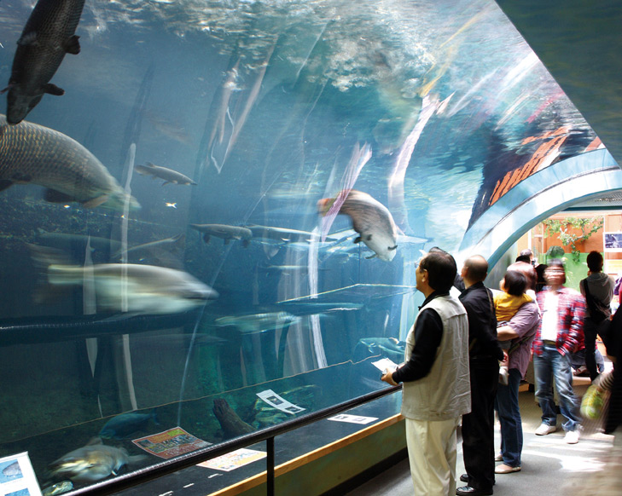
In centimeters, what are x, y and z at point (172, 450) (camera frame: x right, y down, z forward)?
(-154, 225, 558)

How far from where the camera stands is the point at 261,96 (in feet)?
17.2

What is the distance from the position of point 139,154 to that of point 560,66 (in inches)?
141

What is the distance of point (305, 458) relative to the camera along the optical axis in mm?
3646

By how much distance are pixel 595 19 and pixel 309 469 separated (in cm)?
325

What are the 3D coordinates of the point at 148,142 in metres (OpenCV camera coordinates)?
(-1.54, -1.00, 4.74)

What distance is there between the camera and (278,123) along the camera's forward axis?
561 centimetres

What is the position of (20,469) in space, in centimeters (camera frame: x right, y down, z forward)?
(-129, 99, 223)

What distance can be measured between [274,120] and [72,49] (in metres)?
2.28

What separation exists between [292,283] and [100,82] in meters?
3.46

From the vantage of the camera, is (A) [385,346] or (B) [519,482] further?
(A) [385,346]

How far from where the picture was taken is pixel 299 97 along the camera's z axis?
5.48m

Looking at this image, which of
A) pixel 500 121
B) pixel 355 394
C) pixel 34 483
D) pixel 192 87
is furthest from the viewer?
pixel 355 394

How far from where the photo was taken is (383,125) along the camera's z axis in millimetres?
6375

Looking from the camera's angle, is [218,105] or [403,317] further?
[403,317]

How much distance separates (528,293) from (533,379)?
121 inches

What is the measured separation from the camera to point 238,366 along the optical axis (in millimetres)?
6148

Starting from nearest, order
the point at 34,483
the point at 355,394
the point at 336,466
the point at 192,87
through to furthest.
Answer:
the point at 34,483
the point at 336,466
the point at 192,87
the point at 355,394

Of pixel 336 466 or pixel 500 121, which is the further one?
pixel 500 121

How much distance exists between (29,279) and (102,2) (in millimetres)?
2213

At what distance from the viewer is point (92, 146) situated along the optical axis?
4.36 meters

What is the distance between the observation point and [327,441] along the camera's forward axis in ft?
13.7

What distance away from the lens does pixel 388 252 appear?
8.20 meters
